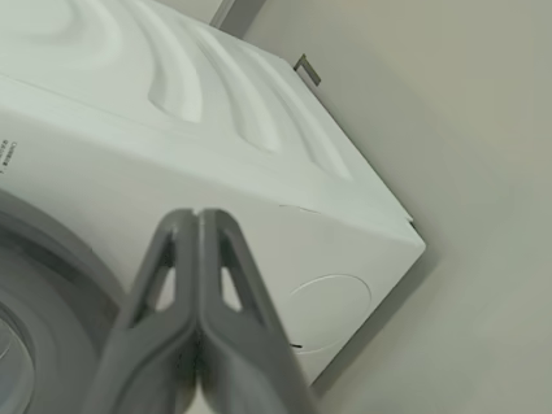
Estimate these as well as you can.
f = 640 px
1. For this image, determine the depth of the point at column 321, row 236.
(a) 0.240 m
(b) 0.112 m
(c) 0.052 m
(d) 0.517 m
(d) 0.517 m
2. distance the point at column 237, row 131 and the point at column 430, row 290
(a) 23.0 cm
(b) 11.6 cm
(a) 23.0 cm
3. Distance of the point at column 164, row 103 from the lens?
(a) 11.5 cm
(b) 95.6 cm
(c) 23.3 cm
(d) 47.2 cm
(d) 47.2 cm
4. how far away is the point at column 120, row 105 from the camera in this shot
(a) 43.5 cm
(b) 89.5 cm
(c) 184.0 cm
(a) 43.5 cm
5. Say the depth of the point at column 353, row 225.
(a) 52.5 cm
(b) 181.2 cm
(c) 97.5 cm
(a) 52.5 cm
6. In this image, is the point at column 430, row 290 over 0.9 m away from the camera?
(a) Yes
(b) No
(b) No
